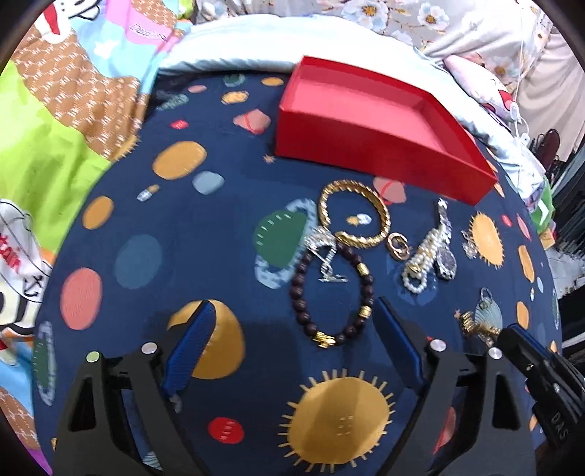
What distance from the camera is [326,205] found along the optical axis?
6.78 inches

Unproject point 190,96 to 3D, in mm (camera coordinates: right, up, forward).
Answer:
(-154, 215, 266)

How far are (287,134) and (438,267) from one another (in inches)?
6.56

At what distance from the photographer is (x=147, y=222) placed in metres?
0.147

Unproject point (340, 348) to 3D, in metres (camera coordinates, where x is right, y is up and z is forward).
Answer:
(0.029, -0.066, 0.121)

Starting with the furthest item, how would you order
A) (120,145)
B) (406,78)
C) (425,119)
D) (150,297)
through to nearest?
(406,78)
(425,119)
(120,145)
(150,297)

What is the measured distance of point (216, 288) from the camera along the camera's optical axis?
13.1 centimetres

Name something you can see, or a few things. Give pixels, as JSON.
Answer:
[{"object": "silver chain", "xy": [325, 252]}, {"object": "gold bracelet", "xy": [353, 216]}, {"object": "bead bracelet", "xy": [331, 293]}]

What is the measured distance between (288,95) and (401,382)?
254 mm

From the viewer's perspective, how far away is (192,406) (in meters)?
0.090

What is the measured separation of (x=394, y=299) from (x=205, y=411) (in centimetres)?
14.1

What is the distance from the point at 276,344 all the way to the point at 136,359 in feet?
0.261

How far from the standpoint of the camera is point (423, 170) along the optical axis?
0.183 meters

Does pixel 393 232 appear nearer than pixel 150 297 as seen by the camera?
No

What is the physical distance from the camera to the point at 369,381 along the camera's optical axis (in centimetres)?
11.0

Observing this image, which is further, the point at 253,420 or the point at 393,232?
the point at 393,232

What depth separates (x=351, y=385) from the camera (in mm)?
108

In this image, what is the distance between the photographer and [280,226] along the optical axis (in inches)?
6.30
